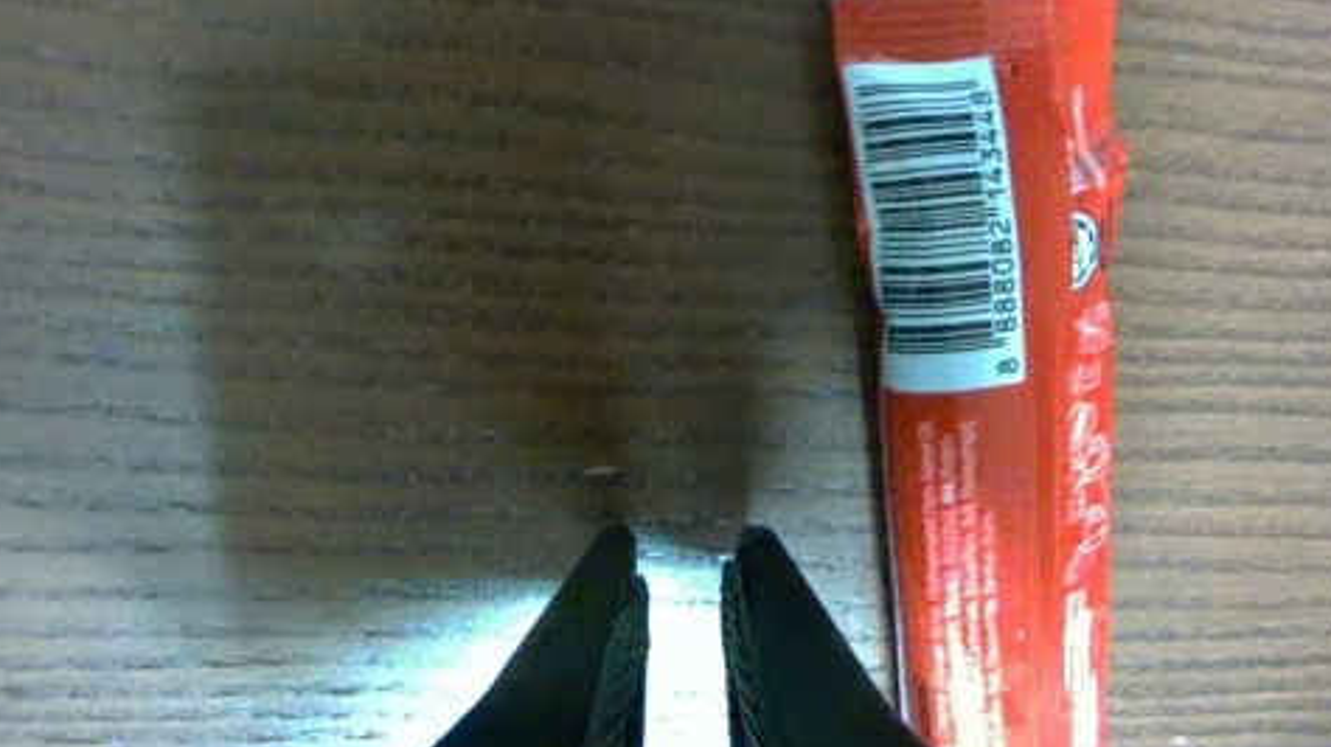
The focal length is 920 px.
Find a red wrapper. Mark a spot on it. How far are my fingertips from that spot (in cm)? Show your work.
Where the fingertips would meet: pixel (672, 576), depth: about 9.5 cm
Red wrapper: pixel (970, 60), depth: about 8.9 cm
Ahead = object depth - fingertip depth = 8.9 - 9.5 = -0.6 cm
Right of the fingertips: about 2.9 cm
Down from the fingertips: about -5.3 cm
Distance = sqrt(ahead^2 + right^2 + down^2) = sqrt((-0.6)^2 + 2.9^2 + (-5.3)^2) = 6.1 cm
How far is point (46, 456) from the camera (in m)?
0.089
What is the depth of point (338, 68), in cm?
8.7
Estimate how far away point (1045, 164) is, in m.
0.090
